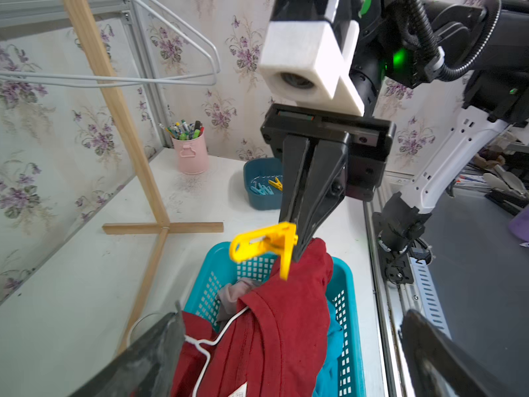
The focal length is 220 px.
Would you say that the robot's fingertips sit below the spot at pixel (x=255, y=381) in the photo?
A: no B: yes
A: no
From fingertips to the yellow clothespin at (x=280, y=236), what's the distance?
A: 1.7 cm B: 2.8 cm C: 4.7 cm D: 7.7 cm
C: 4.7 cm
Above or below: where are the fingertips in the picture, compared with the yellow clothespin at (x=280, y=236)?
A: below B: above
A: below
